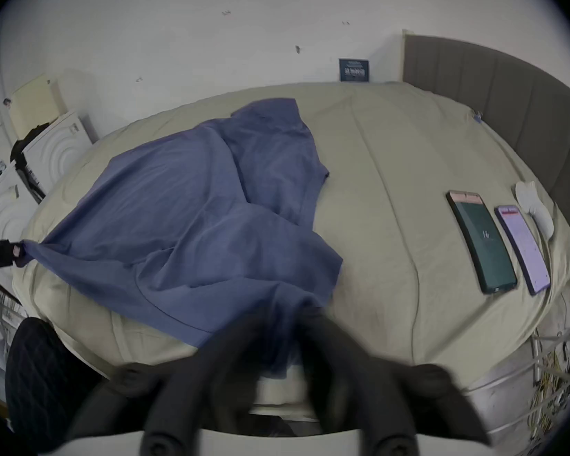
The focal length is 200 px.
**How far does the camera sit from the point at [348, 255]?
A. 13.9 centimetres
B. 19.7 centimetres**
B

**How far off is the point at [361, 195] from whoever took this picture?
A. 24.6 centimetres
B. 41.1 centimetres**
A

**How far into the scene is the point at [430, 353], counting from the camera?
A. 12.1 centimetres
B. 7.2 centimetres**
A

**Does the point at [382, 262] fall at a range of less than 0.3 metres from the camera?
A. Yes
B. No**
A

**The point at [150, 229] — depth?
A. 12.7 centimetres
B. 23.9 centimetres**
B

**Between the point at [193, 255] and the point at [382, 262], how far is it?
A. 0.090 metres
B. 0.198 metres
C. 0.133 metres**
B

